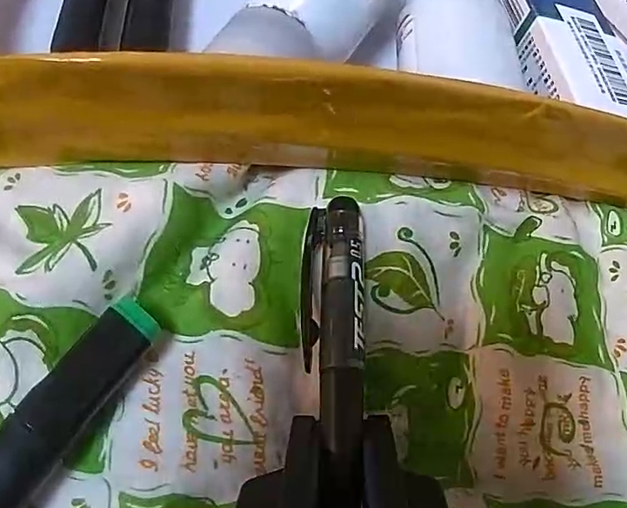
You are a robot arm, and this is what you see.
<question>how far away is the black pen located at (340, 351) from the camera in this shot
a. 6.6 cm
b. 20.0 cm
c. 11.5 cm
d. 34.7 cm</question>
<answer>c</answer>
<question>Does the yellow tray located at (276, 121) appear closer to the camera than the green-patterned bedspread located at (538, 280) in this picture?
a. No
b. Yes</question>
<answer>b</answer>
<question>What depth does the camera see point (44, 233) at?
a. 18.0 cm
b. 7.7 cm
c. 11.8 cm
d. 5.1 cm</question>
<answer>c</answer>
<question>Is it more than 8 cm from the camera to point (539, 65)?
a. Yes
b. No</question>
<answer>a</answer>
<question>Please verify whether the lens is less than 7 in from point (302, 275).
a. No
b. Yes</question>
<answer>b</answer>
